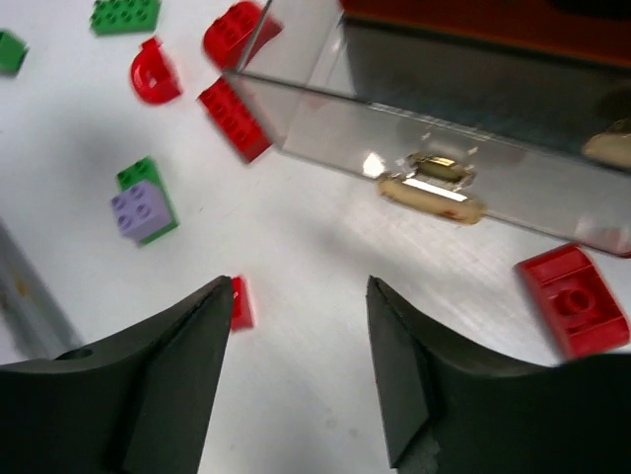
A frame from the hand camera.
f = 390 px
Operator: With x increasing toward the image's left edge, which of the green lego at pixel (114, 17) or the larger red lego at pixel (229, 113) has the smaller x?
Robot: the larger red lego
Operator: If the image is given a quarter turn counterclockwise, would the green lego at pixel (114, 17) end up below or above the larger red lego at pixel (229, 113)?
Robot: below
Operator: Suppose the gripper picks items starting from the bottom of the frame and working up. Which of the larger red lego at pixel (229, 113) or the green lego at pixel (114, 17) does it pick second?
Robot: the green lego
